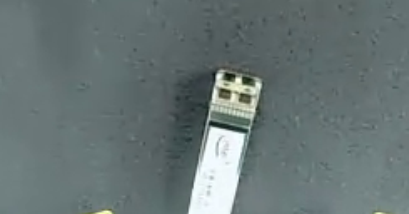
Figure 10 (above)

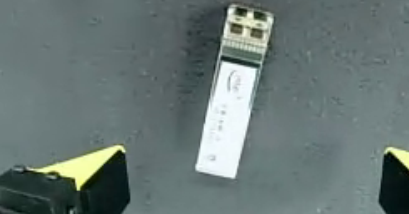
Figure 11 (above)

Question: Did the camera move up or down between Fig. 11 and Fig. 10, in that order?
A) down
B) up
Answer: B) up

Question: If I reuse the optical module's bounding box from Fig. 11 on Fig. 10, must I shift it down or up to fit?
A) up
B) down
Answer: B) down

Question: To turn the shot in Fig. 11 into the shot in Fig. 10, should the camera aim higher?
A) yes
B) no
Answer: A) yes

